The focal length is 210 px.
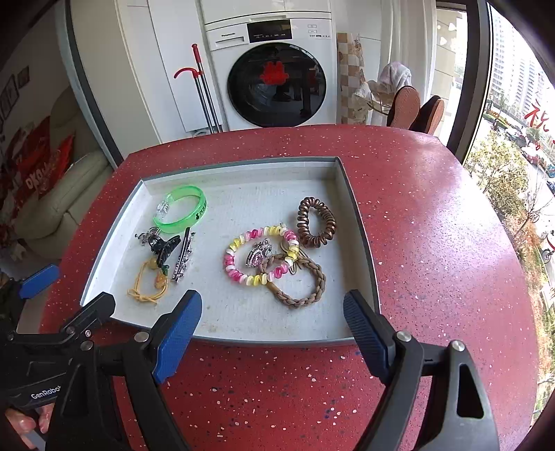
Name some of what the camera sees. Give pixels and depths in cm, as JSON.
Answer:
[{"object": "grey tray", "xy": [243, 309], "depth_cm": 18.0}, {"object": "red counter", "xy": [434, 243], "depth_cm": 19.7}]

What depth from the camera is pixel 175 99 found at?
91.5cm

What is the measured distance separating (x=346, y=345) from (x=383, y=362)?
0.103 metres

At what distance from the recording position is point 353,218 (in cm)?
20.0

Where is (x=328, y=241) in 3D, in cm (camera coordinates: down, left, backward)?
(0.5, -5.7, -21.2)

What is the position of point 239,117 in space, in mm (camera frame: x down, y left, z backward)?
(-655, 174, -1034)

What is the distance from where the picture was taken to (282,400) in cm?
13.2

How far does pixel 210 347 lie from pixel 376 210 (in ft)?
0.767

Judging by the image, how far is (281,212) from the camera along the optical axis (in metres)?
0.243

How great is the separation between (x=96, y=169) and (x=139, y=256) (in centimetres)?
99.7

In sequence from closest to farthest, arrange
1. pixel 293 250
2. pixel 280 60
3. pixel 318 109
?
pixel 293 250 < pixel 280 60 < pixel 318 109

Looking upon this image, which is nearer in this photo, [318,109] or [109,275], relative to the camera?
[109,275]

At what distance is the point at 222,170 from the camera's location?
10.65 inches

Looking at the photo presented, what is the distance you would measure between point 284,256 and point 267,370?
0.104 meters

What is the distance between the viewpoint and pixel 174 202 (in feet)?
0.921

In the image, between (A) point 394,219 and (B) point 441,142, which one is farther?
(B) point 441,142

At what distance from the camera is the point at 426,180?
259mm

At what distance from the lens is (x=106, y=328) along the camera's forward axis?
17.7 centimetres
